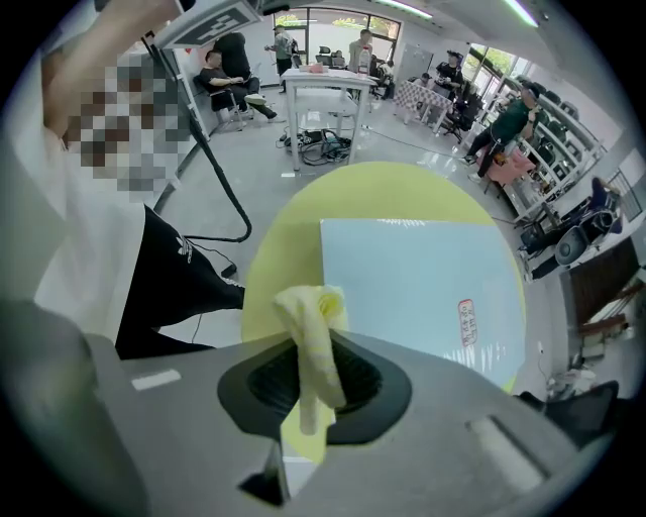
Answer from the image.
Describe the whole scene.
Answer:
In the foreground, a gripper holds a pale yellow cloth over a round yellow-green surface with a light blue rectangular item on it. A person in a white top is close by on the left, with their face pixelated. Behind them is a bright room with a white table, cables on the floor, shelves, and several people sitting or standing.
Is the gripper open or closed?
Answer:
The gripper is closed around a yellow cloth.
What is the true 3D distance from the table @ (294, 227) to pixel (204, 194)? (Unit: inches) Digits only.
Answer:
60.1
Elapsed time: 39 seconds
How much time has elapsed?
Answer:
39 seconds have elapsed.
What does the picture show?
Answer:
A wide-angle gripper camera view shows a yellow cloth held above a round yellow-green surface with a light blue sheet-like item on it, in a busy room with several people.
